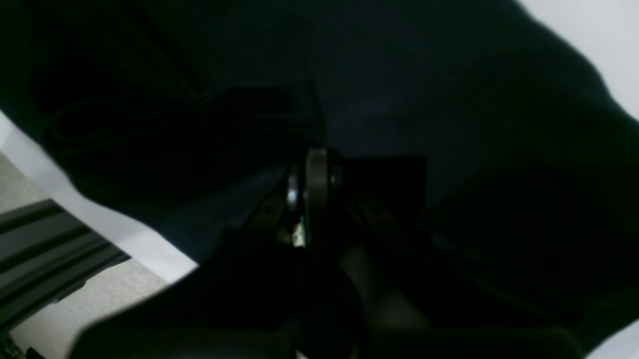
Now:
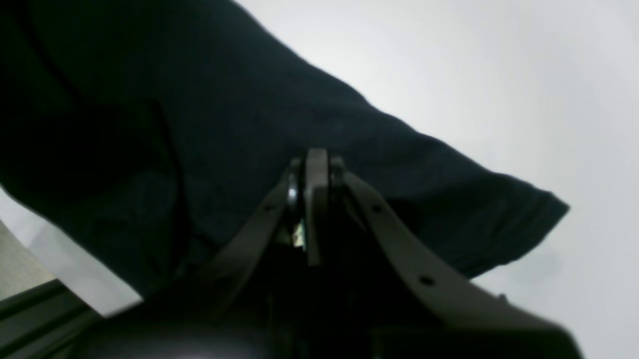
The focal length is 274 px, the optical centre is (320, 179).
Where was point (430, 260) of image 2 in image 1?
on the gripper
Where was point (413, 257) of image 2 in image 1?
on the gripper
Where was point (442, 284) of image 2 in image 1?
on the gripper
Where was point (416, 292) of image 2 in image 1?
on the gripper
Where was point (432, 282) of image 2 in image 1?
on the gripper
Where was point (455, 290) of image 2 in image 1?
on the gripper
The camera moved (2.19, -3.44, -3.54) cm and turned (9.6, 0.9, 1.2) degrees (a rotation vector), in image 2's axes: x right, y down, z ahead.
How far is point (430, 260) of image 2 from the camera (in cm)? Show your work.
Same point in image 1: it moves with the camera, so can't triangulate
Depth by eye ≈ 6.4 cm
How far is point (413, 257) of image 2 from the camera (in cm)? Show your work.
Same point in image 1: it moves with the camera, so can't triangulate
Depth by eye ≈ 6.4 cm
